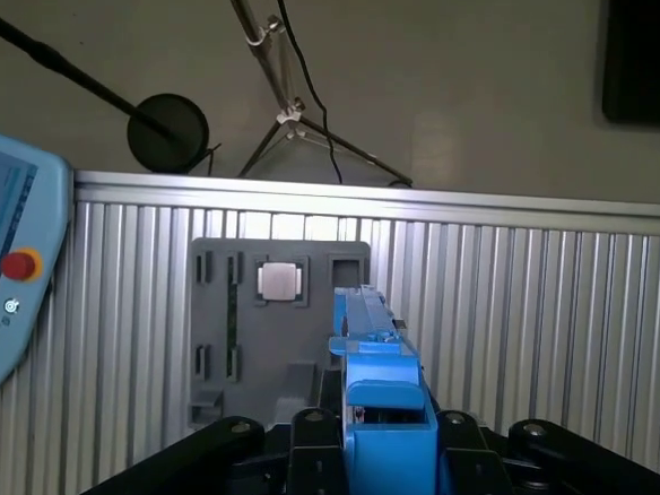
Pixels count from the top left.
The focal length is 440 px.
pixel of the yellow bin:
not in view
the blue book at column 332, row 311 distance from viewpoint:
blue book not visible
